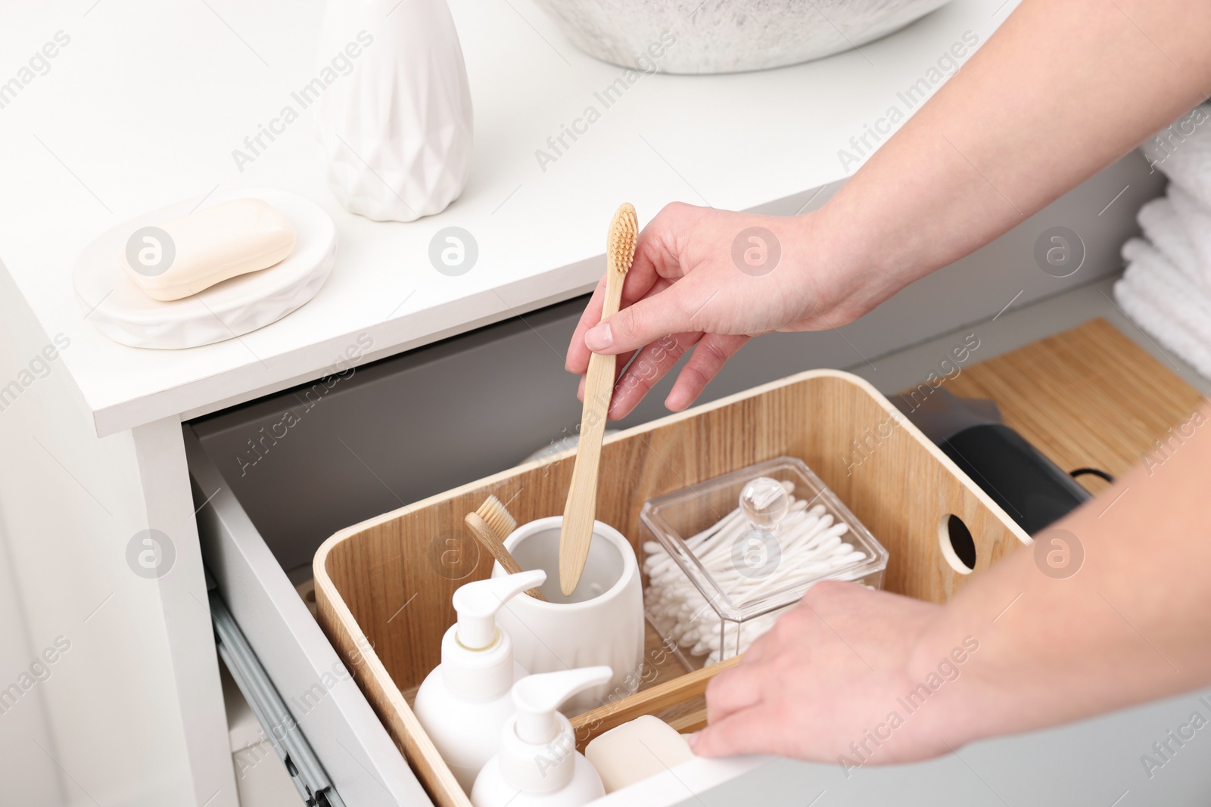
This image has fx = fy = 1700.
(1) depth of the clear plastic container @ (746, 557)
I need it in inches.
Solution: 33.9
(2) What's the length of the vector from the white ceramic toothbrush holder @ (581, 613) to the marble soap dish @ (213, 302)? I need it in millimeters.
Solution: 211
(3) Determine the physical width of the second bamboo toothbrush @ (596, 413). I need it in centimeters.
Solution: 1.1
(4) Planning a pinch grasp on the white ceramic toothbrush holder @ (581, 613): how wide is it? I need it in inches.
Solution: 2.5
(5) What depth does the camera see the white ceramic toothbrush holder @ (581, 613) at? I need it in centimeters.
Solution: 76.0
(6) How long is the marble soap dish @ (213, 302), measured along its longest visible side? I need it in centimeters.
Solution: 11.2
